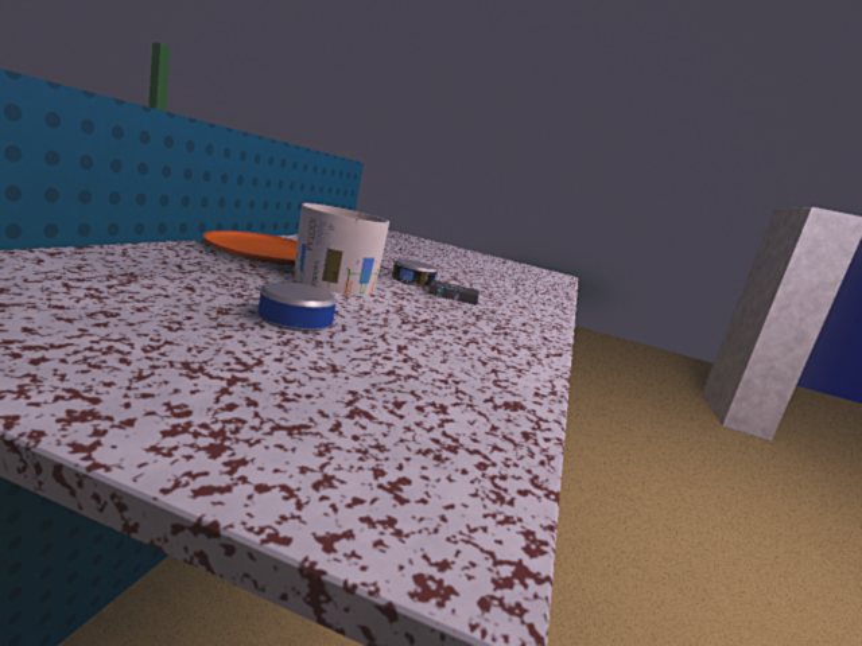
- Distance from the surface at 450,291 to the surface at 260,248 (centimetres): 36.4
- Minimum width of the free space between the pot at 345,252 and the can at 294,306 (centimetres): 12.4
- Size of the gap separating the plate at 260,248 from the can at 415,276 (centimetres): 11.0
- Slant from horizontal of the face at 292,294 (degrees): 2
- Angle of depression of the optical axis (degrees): 15
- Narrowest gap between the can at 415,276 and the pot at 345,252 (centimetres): 8.7
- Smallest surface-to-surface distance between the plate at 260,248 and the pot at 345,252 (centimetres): 0.7
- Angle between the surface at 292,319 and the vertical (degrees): 0
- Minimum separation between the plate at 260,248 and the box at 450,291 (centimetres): 18.4
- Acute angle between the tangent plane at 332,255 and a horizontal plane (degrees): 88
